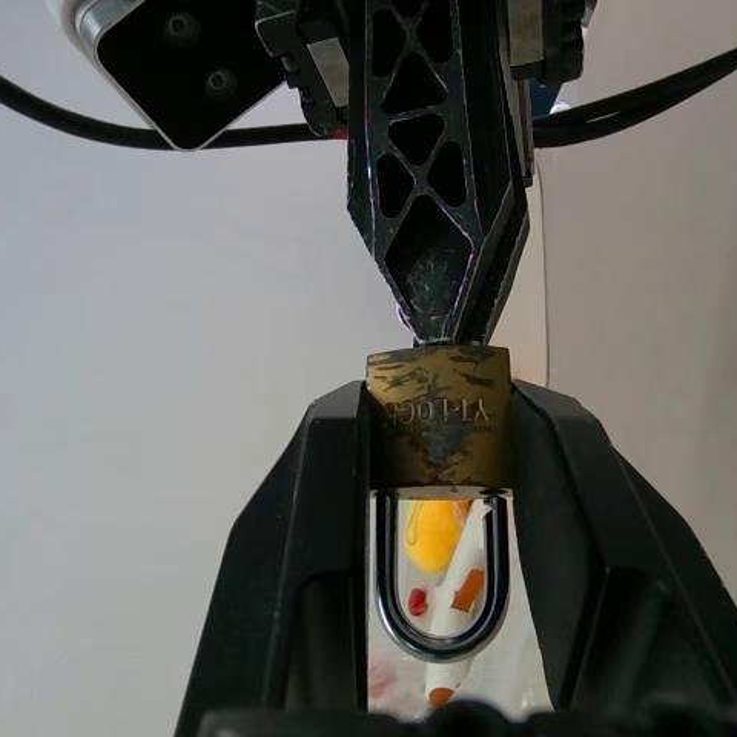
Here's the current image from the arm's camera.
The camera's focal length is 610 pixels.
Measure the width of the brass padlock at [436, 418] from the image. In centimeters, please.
2.0cm
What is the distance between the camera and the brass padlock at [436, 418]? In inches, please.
3.5in
